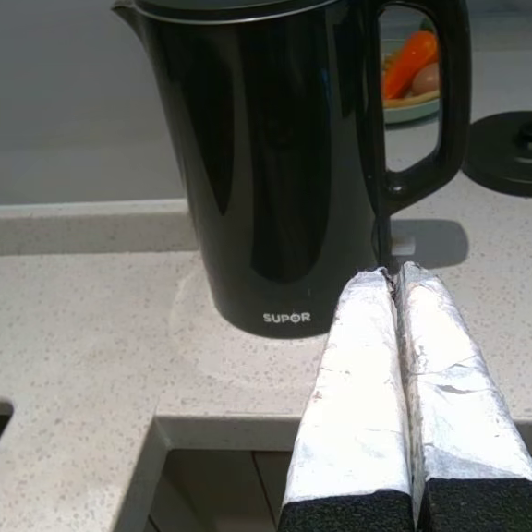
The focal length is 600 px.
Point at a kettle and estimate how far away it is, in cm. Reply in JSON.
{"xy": [265, 56], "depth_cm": 30.6}
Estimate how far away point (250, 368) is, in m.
0.418
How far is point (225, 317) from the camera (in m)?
0.451
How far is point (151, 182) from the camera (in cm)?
49.4
